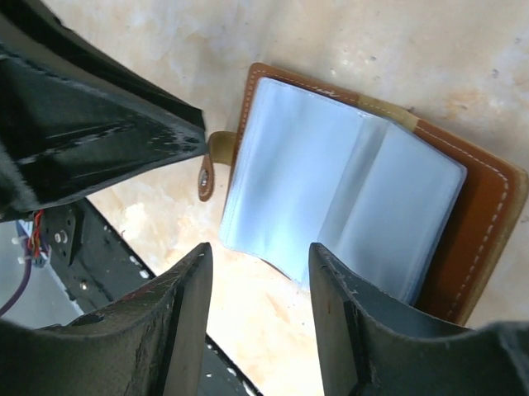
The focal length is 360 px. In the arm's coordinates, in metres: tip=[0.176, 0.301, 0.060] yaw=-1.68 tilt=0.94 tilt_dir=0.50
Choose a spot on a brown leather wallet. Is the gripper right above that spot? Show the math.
Brown leather wallet: pixel (493, 195)
Going straight down, the gripper lands at: (306, 233)
Offset right in the picture ~ 0.078 m
Offset up in the picture ~ 0.027 m
Picture right, in the arm's axes = (cos(yaw), sin(yaw)) = (cos(-1.68), sin(-1.68)) = (-0.109, -0.994)
Picture up, in the arm's axes = (-sin(yaw), cos(yaw)) = (0.994, -0.109)
Move = offset right * picture right + offset up * picture up = 0.078 * (-0.109, -0.994) + 0.027 * (0.994, -0.109) = (0.018, -0.080) m
Target = tip + move = (0.176, 0.301) + (0.018, -0.080) = (0.194, 0.221) m
Length of the move = sqrt(0.018**2 + (-0.080)**2) = 0.082 m
Lined up (within 0.02 m)? 0.082 >= 0.02, so no
